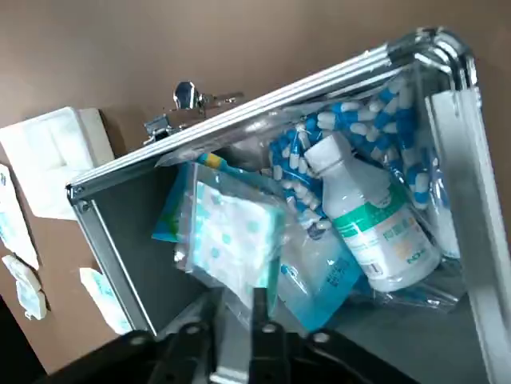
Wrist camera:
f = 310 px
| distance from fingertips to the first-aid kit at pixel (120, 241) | 0.14 m. |
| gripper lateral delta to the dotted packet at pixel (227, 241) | 0.01 m left. |
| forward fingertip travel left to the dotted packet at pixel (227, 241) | 0.04 m. |
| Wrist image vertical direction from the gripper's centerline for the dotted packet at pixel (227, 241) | Up. |
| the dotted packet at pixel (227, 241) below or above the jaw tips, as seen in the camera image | Above. |
